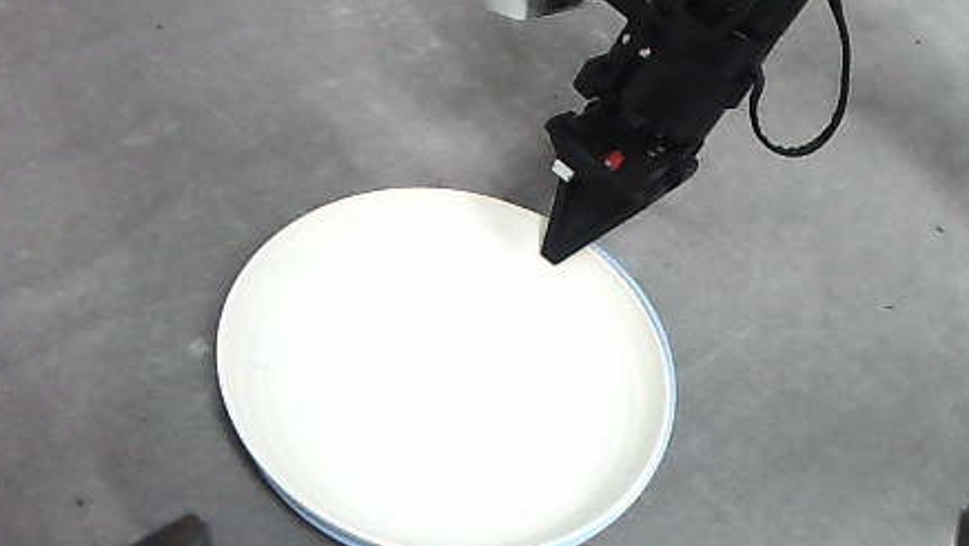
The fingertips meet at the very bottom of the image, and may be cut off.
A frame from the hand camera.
The distance between the lens and the white plate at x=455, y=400 is 47 centimeters.
The side of the gripper that the white plate is on is the left.
